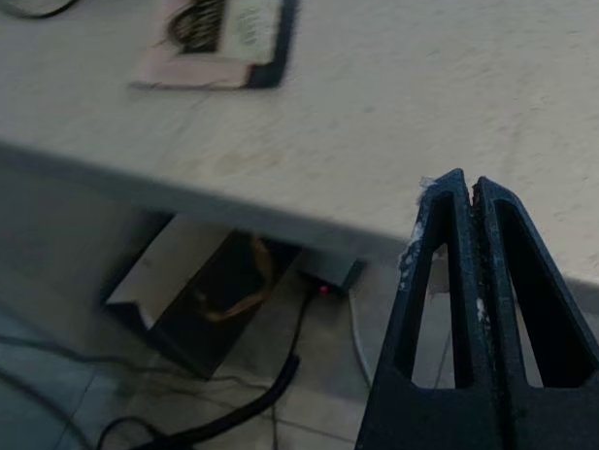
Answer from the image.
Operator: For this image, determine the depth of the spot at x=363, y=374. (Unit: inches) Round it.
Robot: approx. 45 inches
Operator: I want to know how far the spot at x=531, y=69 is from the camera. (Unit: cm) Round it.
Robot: approx. 35 centimeters
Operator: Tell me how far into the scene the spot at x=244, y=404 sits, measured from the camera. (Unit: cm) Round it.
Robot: approx. 116 centimeters
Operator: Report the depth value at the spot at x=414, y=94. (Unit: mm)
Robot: approx. 358 millimeters
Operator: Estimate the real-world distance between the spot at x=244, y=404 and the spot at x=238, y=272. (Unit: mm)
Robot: approx. 260 millimeters
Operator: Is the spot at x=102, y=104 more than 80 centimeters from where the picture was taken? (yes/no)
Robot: no
